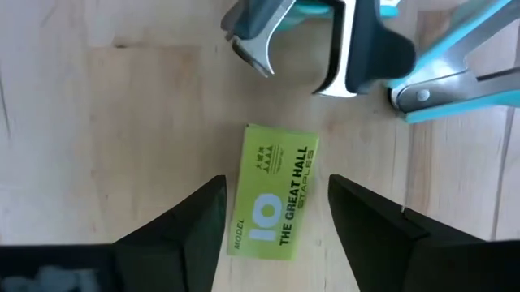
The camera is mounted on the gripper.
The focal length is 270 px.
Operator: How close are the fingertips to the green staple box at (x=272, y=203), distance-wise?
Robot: Approximately 0.4 in.
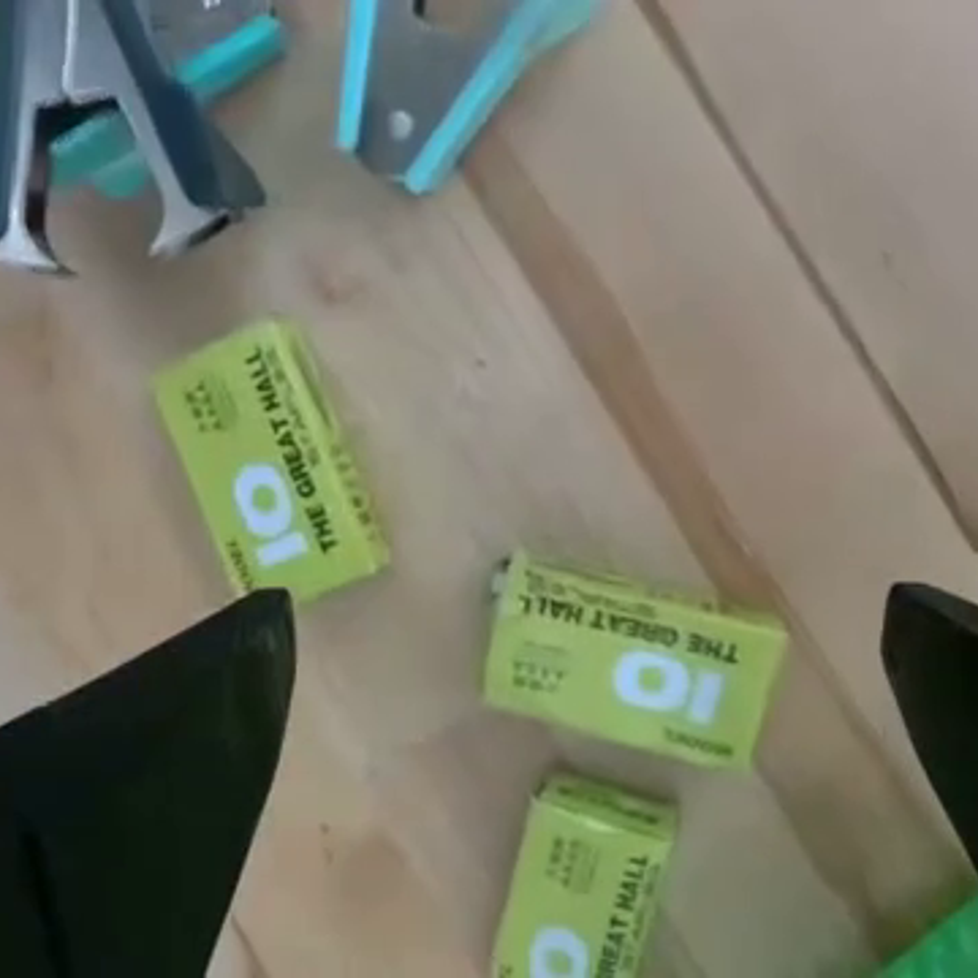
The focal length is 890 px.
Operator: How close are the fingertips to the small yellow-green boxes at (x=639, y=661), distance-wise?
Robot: Approximately 2.2 in.
